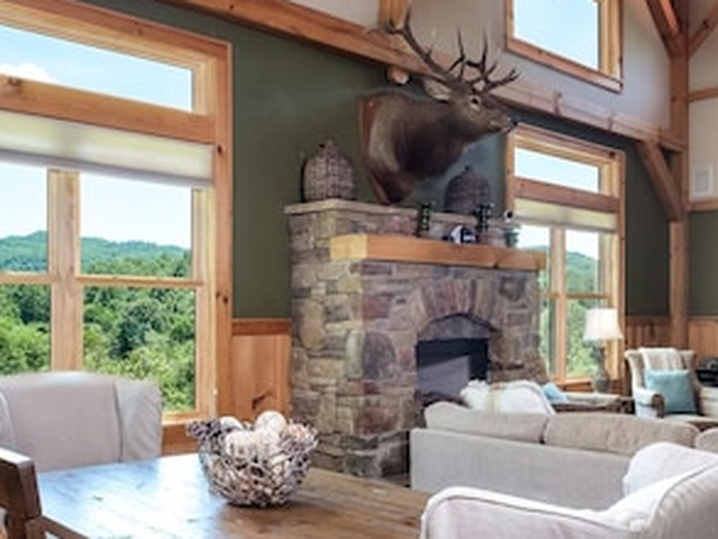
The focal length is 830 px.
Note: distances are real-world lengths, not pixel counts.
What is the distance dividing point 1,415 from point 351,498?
1.34m

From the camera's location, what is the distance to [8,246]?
4.22m

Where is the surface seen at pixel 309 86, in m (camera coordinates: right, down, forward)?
(-0.29, -1.15, 5.37)

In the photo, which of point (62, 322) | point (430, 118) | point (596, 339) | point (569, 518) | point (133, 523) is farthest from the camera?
point (596, 339)

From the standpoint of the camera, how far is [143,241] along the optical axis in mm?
4712

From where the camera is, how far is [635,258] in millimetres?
8053

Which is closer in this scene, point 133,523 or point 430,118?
point 133,523

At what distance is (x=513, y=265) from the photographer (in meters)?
5.93

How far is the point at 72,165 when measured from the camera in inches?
173

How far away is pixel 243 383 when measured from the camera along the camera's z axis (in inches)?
195

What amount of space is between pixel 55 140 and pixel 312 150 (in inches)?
63.3

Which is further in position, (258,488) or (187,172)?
(187,172)

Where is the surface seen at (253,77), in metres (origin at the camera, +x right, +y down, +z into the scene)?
(-0.61, -1.14, 5.10)

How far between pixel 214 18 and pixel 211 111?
53cm

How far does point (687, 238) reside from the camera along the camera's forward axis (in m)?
8.46

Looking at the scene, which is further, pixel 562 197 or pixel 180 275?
pixel 562 197

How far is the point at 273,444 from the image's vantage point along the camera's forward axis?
2.35m

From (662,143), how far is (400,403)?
4.77 metres

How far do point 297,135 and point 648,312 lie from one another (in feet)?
15.0

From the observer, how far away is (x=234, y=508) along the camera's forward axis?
7.68 ft

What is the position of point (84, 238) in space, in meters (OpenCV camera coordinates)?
(-1.42, -0.15, 4.47)

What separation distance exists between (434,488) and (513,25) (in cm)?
441

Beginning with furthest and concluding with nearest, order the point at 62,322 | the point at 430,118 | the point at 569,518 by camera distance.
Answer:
the point at 430,118, the point at 62,322, the point at 569,518
